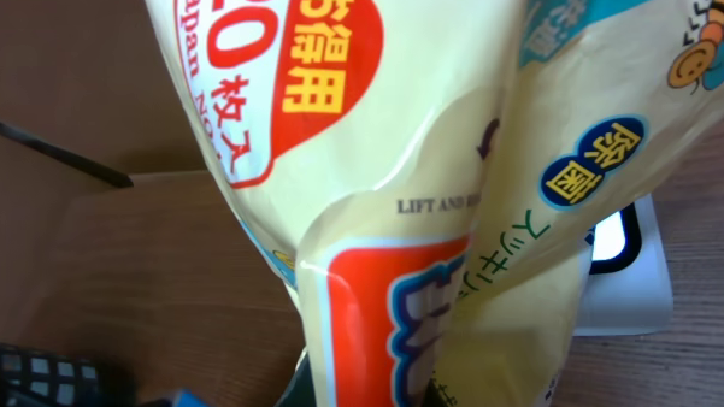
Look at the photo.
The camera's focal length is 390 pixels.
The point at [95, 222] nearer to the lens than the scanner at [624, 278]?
No
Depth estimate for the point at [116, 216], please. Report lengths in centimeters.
61.2 centimeters.
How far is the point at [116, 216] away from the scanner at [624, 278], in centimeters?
Approximately 66.8 centimeters.
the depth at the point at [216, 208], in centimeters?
The camera is 48.0 centimeters from the point at [216, 208].
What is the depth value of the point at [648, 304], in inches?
Depth: 7.1 inches.
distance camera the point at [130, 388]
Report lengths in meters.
0.434 meters or so.
